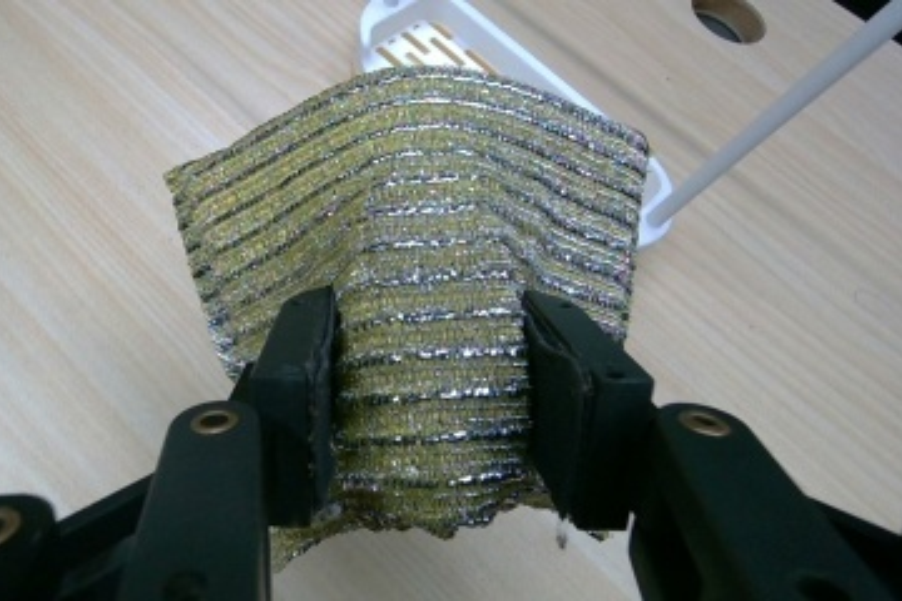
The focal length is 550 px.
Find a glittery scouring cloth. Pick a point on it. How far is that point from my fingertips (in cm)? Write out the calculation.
Where the fingertips would meet: at (420, 331), depth: about 11.2 cm
Glittery scouring cloth: at (434, 194), depth: about 9.8 cm
Ahead = object depth - fingertip depth = 9.8 - 11.2 = -1.4 cm
Right of the fingertips: about 0.1 cm
Down from the fingertips: about -2.6 cm
Total distance = sqrt(ahead^2 + right^2 + down^2) = sqrt((-1.4)^2 + 0.1^2 + (-2.6)^2) = 3.0 cm
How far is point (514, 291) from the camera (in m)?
0.092
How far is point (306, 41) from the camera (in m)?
0.274
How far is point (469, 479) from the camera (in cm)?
8.5
